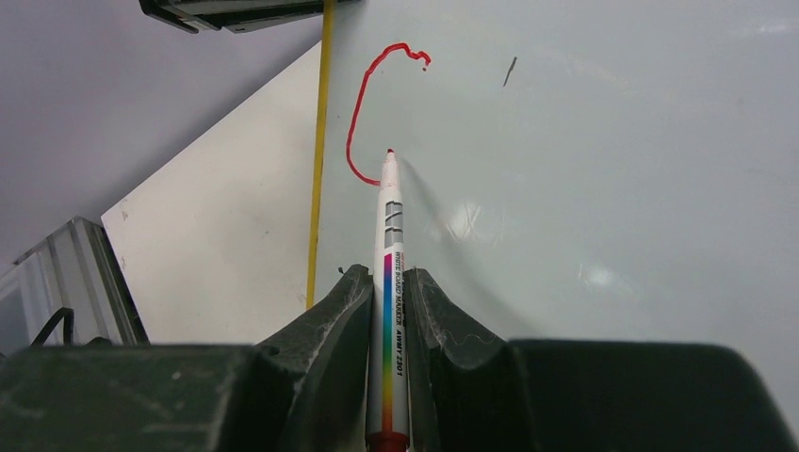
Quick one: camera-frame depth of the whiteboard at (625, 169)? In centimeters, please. Around 13.8cm.
